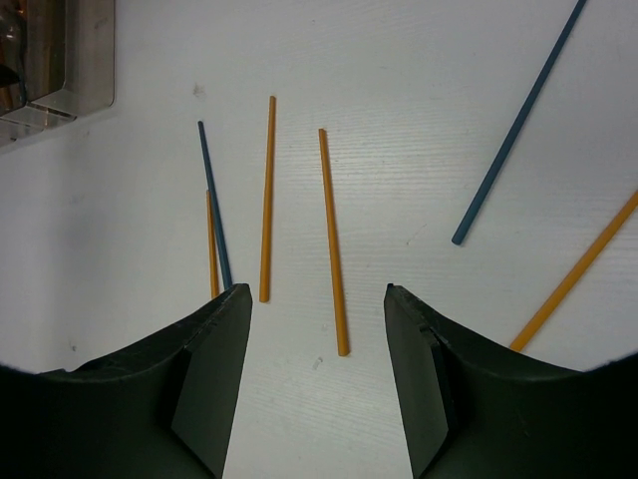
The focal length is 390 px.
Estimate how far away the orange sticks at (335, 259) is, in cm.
31.8
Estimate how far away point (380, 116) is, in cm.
30.8
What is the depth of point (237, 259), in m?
0.370
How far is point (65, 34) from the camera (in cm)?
52.4
